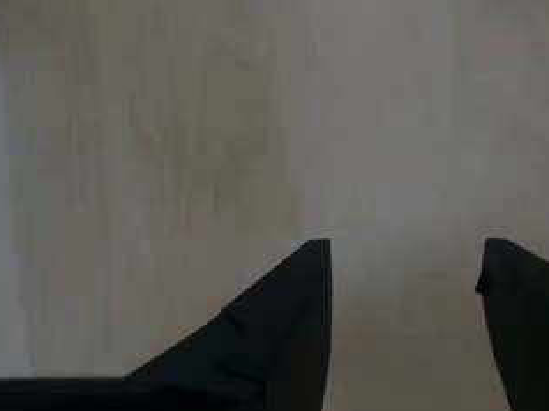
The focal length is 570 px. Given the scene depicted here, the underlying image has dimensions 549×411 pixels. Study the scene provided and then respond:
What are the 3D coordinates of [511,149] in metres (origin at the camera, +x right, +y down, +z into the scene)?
(0.058, -0.014, 0.134)

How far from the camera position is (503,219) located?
0.13 m

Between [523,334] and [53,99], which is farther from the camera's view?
[53,99]

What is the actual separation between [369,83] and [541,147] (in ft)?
0.15

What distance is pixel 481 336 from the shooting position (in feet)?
0.43

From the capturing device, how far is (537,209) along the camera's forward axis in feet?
0.43

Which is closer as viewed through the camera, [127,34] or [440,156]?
[440,156]

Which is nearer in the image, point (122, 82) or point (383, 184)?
point (383, 184)

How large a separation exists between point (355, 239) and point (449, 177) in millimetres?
28

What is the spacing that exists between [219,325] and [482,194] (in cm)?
8.7

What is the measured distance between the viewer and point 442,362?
5.30 inches

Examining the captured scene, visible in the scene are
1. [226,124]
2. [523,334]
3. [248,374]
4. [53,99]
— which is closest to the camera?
[248,374]

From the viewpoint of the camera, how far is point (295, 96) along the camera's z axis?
0.509 ft

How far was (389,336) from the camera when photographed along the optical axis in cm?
14.0

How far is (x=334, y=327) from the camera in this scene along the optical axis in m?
0.14

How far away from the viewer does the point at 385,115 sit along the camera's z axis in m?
0.15

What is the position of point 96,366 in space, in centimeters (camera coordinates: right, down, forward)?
(-4.8, 4.4, 16.7)

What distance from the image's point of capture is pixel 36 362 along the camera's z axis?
0.17m

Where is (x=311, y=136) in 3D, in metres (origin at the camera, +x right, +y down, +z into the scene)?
(0.010, -0.018, 0.152)

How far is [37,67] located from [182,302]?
3.49 inches

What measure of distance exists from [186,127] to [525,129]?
0.09 meters

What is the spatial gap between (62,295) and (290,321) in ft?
0.39

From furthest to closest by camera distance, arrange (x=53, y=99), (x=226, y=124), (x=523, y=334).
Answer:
1. (x=53, y=99)
2. (x=226, y=124)
3. (x=523, y=334)
